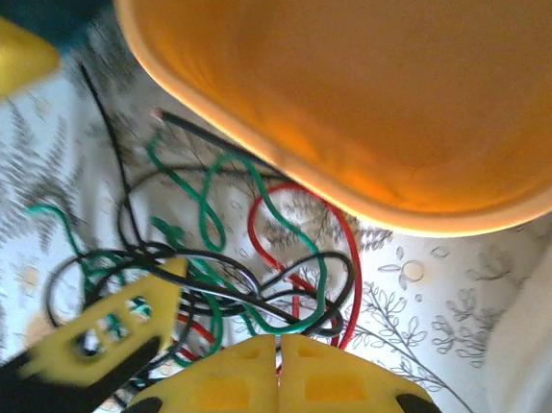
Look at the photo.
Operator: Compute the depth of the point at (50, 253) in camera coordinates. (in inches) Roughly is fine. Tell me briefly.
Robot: I'd say 8 inches.
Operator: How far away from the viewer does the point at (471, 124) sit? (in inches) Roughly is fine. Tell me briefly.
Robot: Maybe 6 inches.
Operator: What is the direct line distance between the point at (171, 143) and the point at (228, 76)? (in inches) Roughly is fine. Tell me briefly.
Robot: 2 inches or so.
